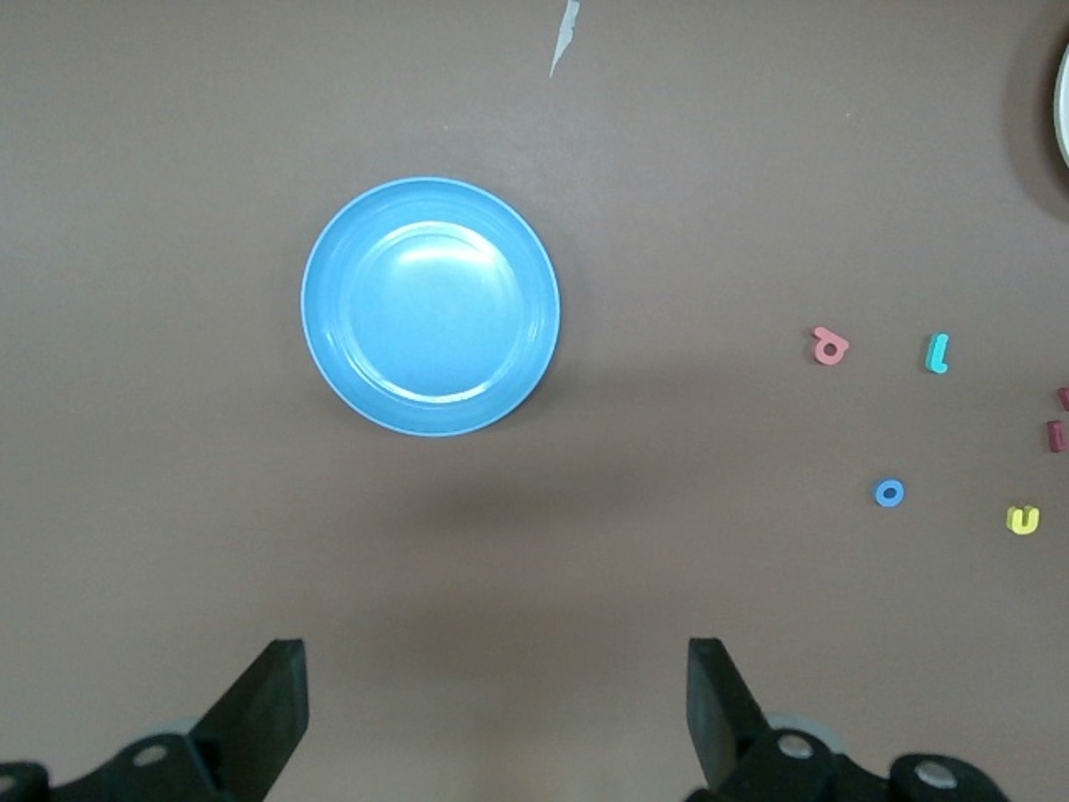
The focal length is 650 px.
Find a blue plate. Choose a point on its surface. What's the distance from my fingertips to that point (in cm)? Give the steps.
Where the fingertips would meet: at (499, 652), depth ≈ 16.4 cm
Blue plate: at (428, 293), depth ≈ 51.4 cm
Forward = object depth − fingertip depth = 51.4 − 16.4 = 35.0 cm
Right of the fingertips ≈ -7.8 cm
Down from the fingertips ≈ -15.3 cm
Distance = √(forward² + right² + down²) = √(35.0² + (-7.8)² + (-15.3)²) = 39.0 cm
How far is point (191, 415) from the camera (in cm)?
53.4
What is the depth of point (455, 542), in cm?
56.2
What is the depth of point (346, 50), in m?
0.48
